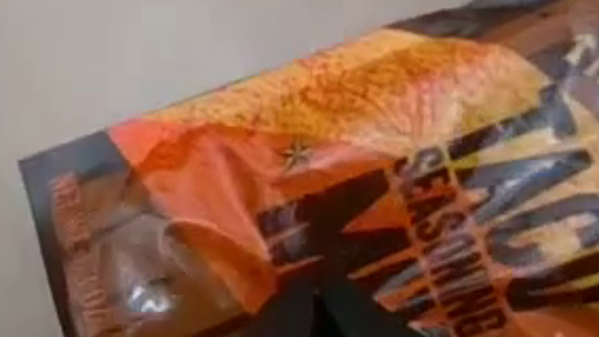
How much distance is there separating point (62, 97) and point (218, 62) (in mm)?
29

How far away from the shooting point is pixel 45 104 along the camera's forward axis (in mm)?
119

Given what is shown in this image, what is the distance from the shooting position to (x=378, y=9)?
12.3cm

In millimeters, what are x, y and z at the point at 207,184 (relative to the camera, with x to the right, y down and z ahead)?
(-15, 3, 106)

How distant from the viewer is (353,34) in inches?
4.81

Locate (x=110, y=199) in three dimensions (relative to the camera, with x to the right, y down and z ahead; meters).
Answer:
(-0.030, 0.005, 0.106)

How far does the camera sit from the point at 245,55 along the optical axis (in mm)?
121

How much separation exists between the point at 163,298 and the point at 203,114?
0.030 m

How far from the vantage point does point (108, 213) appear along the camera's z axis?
4.17 inches

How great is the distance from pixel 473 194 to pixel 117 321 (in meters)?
0.059

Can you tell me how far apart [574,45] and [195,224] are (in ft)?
0.219

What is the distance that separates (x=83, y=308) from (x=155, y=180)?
23 mm

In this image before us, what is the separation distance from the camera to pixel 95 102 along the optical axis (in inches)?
4.71

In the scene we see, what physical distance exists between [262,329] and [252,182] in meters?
0.029

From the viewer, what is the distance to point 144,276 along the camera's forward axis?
0.341 feet

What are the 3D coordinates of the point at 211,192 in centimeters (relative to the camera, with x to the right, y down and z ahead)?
(-1.4, 0.4, 10.6)

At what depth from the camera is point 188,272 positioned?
104 mm

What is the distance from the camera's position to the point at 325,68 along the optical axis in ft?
0.368
